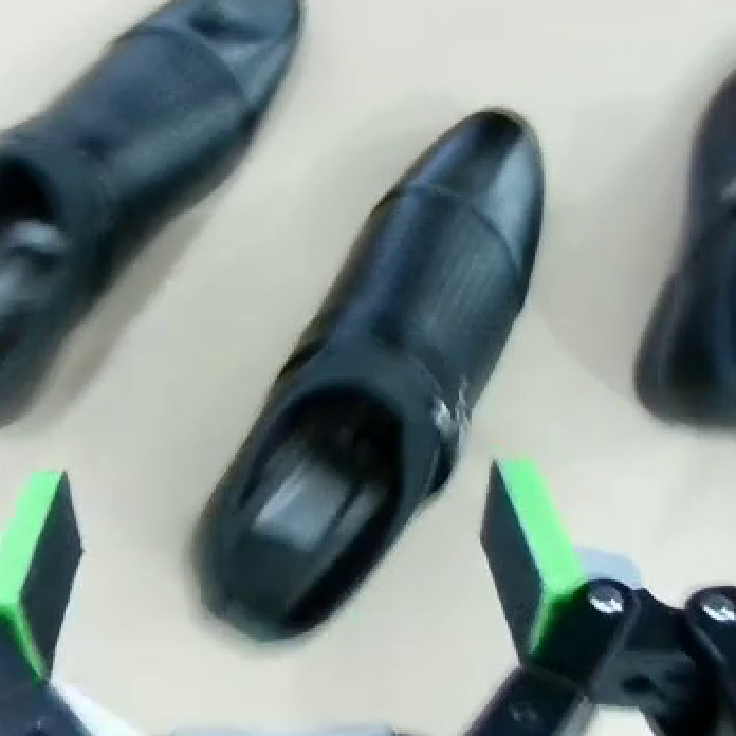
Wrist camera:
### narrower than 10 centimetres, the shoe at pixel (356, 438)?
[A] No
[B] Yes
[B] Yes

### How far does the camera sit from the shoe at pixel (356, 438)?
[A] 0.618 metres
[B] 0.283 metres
[B] 0.283 metres

